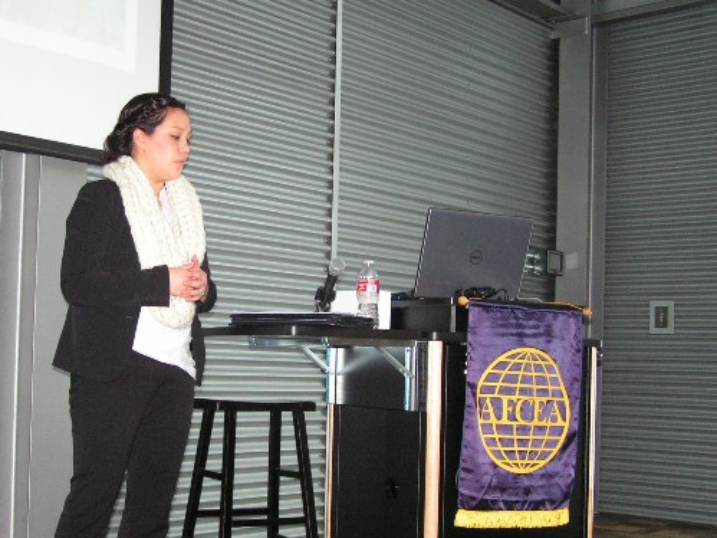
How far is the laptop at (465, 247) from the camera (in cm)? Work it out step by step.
Edges: (420, 253), (527, 253)
Real span ≈ 30.6 cm
Span in the image = 527 - 420 = 107 px
Focal length ≈ 1000 px
Depth = focal length × real span / span in the image = 1000 × 30.6 / 107 = 286.0 cm
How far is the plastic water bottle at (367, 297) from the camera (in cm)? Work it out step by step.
Edges: (368, 259), (367, 317)
Real span ≈ 16.4 cm
Span in the image = √((368 - 367)² + (317 - 259)²) = 58 px
Depth = focal length × real span / span in the image = 1000 × 16.4 / 58 = 282.8 cm
